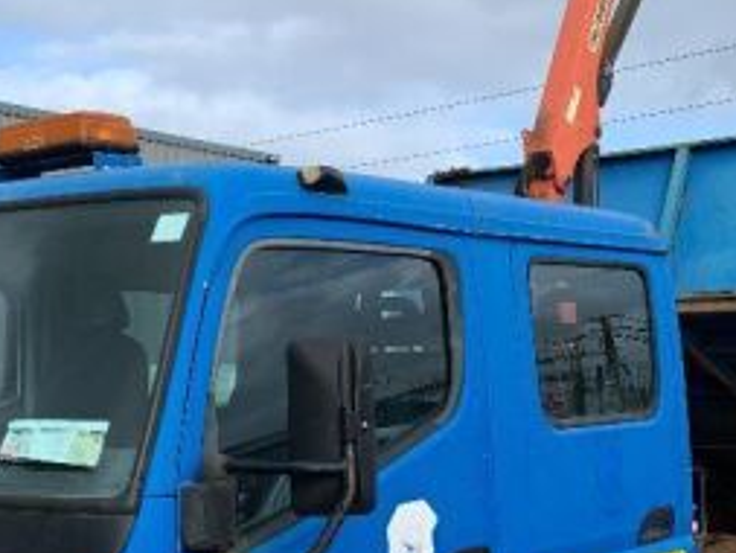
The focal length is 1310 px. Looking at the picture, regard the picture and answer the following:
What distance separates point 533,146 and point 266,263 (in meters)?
3.34

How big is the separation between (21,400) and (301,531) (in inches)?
28.4

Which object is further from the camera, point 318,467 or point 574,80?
point 574,80

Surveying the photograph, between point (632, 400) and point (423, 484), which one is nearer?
point (423, 484)

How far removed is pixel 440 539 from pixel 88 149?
5.17 feet

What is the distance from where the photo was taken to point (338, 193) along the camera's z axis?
11.2 feet

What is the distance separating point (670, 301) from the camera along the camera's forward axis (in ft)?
15.5

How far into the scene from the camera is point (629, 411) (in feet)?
14.3

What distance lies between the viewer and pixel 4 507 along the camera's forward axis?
9.28ft

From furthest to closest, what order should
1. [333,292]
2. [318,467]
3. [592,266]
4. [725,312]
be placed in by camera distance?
[725,312] → [592,266] → [333,292] → [318,467]

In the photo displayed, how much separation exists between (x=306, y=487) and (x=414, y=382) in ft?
2.50

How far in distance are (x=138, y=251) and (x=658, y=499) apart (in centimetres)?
220

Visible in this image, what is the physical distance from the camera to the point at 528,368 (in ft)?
12.7

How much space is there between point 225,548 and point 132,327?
56 centimetres

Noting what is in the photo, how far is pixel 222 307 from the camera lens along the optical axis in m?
3.03

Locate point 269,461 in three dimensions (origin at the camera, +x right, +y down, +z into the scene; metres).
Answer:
(-0.22, 0.42, 2.94)

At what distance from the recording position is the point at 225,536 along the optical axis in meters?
2.79

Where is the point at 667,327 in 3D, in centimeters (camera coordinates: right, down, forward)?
(107, 18, 467)

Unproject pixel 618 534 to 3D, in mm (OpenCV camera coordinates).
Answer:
(815, 837, 4204)

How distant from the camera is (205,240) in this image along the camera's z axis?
120 inches

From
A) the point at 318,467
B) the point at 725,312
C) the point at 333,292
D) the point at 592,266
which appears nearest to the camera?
the point at 318,467

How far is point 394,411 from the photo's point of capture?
3436mm

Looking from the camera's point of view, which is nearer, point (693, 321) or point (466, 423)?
point (466, 423)
